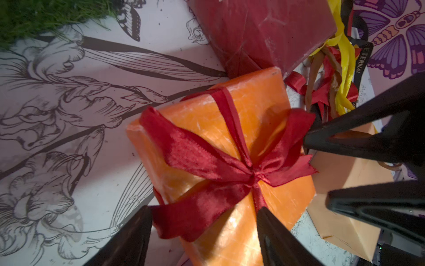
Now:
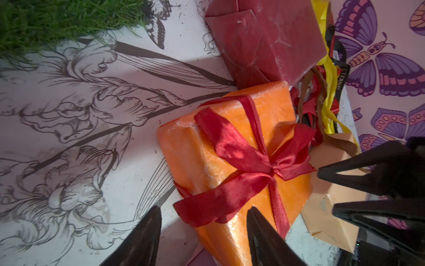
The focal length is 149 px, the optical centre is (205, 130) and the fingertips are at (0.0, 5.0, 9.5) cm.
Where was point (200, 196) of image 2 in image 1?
[166, 208]
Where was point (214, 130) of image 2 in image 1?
[162, 136]
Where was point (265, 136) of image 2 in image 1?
[249, 135]
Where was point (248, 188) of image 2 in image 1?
[220, 200]
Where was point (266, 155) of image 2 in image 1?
[247, 158]
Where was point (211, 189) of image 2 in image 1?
[172, 203]
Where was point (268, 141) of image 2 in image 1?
[253, 141]
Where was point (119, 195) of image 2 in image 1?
[92, 202]
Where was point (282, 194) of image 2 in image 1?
[272, 202]
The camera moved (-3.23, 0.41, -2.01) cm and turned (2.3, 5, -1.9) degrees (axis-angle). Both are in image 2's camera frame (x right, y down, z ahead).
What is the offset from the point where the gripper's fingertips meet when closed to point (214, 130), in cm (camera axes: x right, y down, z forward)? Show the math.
Same point in image 1: (162, 136)
Lens distortion: small
Without the rotation = (162, 136) rotated by (-2.3, -5, 1.9) degrees = (147, 141)
Shift in x = 147 - 214 = -67 px
Pixels from centre = 147 - 205 = -58 px
Depth = (focal length × move right - pixels from centre × move ahead) / shift = (149 × (-3.23) - (-58) × (-2.01)) / (-67) = (-481.27 - 116.58) / (-67) = -597.85 / (-67) = 8.9 cm
Right of the camera = (x - centre x) × depth / focal length = (214 - 205) × 8.9 / 149 = 0.5 cm
Down from the camera = (y - centre y) × depth / focal length = (130 - 130) × 8.9 / 149 = 0.0 cm
Offset = (right, down, depth) - fingertips = (0.5, 0.0, 8.9) - (0.0, 5.0, 9.5) = (0.5, -5.0, -0.6) cm
Would closing now pinch that exact spot? no
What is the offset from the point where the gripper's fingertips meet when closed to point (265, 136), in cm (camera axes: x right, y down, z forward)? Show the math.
Same point in image 1: (249, 135)
Lens distortion: small
Without the rotation = (249, 135) rotated by (-2.3, -5, 1.9) degrees = (235, 142)
Shift in x = 235 - 265 = -30 px
Pixels from centre = 235 - 205 = 30 px
Depth = (focal length × move right - pixels from centre × move ahead) / shift = (149 × (-3.23) - 30 × (-2.01)) / (-30) = (-481.27 - (-60.3)) / (-30) = -420.97 / (-30) = 14.0 cm
Right of the camera = (x - centre x) × depth / focal length = (265 - 205) × 14.0 / 149 = 5.6 cm
Down from the camera = (y - centre y) × depth / focal length = (136 - 130) × 14.0 / 149 = 0.6 cm
Offset = (right, down, depth) - fingertips = (5.6, 0.6, 14.0) - (0.0, 5.0, 9.5) = (5.6, -4.4, 4.5) cm
Would closing now pinch that exact spot? no
